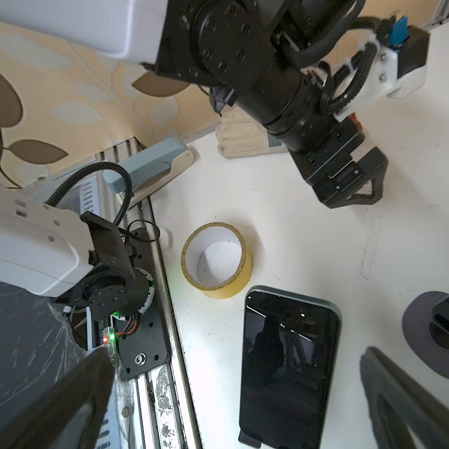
Prompt: Please report the left/right offset of the phone seen at (291, 334) from the gripper. (in m) Round it.
Response: 0.04 metres to the right or so.

Prompt: What's the distance to the phone seen at (291, 334) from the camera position in m? Round it.
Response: The depth is 0.19 metres.

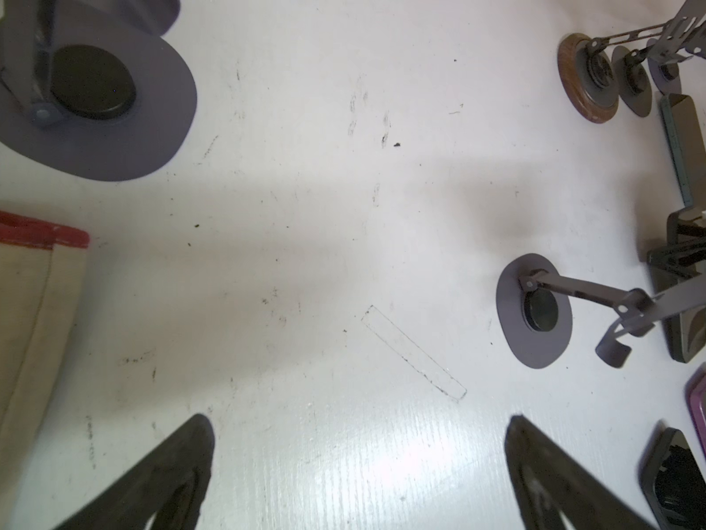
Prompt: Please report the left/right offset of the phone seen at (674, 486) from the gripper. (in m) Round it.
Response: 0.29 metres to the right or so.

Prompt: What's the distance to the phone seen at (674, 486) from the camera position in m? Round it.
Response: The depth is 0.27 metres.

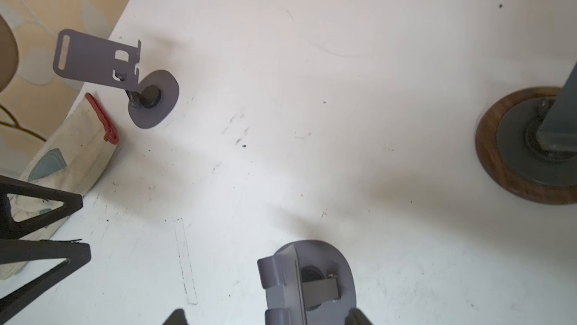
Prompt: Please report the left/right offset of the brown disc from the gripper. (in m) Round it.
Response: 0.22 metres to the right or so.

Prompt: What's the distance to the brown disc from the camera position in m? Round it.
Response: The depth is 0.20 metres.

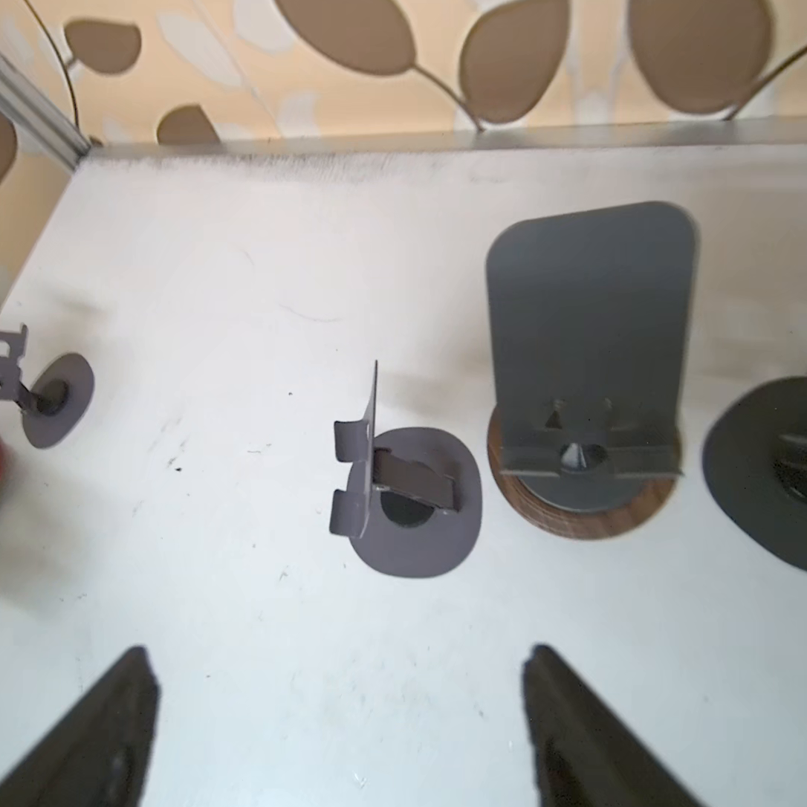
Prompt: Please report the left/right offset of the brown disc from the gripper. (in m) Round it.
Response: 0.14 metres to the right or so.

Prompt: What's the distance to the brown disc from the camera position in m? Round it.
Response: The depth is 0.25 metres.

